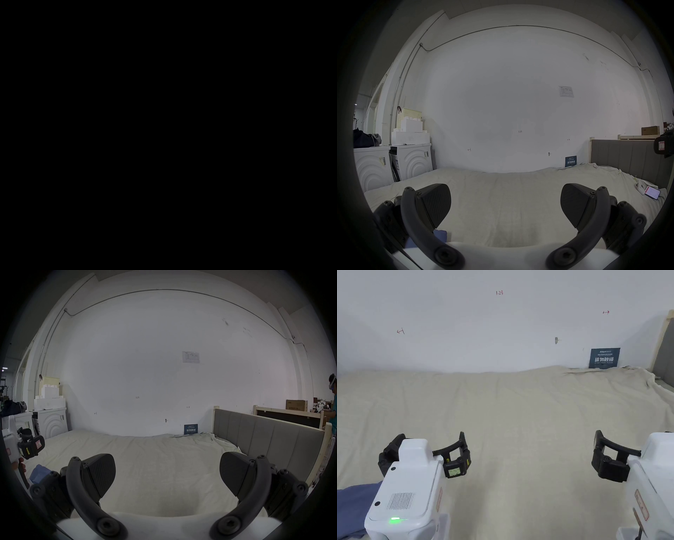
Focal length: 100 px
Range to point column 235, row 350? 118.3cm.
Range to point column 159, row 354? 114.9cm.
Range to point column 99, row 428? 115.8cm.
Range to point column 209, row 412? 121.7cm.
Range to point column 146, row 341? 112.8cm.
